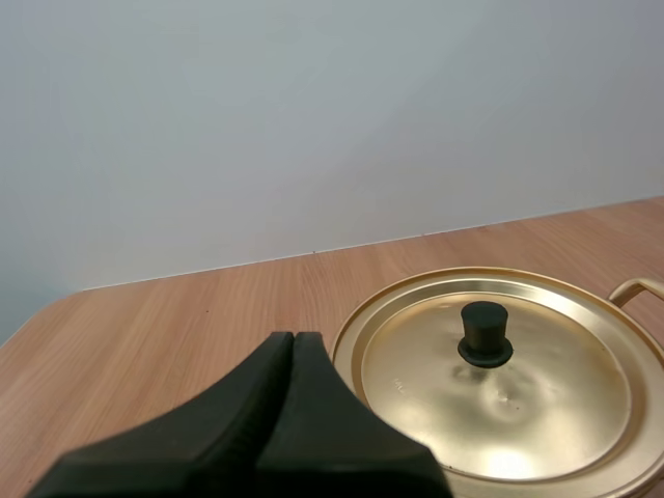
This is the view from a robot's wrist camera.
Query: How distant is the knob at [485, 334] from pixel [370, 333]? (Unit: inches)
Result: Estimated: 2.9in.
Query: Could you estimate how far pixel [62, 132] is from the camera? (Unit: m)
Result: It's 0.417m away.
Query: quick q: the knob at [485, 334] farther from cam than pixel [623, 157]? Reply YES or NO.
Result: NO
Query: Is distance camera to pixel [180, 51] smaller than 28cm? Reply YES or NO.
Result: NO
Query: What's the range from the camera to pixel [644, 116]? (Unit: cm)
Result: Estimated at 46.0cm.
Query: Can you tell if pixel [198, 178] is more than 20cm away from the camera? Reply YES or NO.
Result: YES
